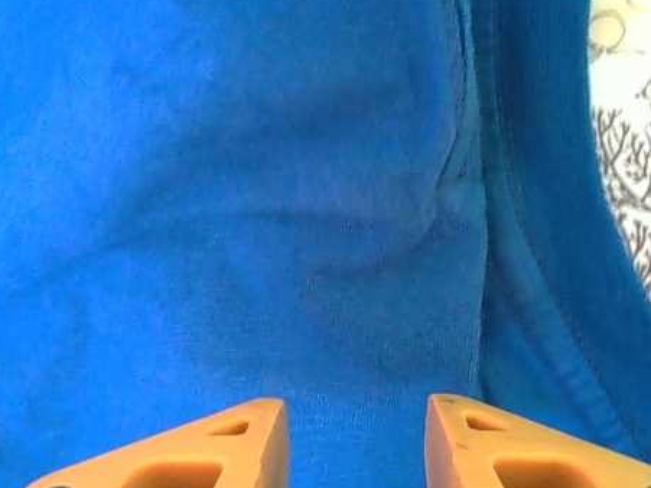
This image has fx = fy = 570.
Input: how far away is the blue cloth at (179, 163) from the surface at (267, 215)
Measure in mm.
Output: About 20 mm.
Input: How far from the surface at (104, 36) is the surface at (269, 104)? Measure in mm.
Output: About 36 mm.
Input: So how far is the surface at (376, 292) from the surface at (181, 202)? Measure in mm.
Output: About 42 mm.
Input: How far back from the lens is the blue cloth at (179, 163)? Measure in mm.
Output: About 110 mm.
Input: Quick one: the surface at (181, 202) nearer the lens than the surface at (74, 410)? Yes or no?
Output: Yes.
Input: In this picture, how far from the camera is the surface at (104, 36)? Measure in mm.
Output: About 108 mm.
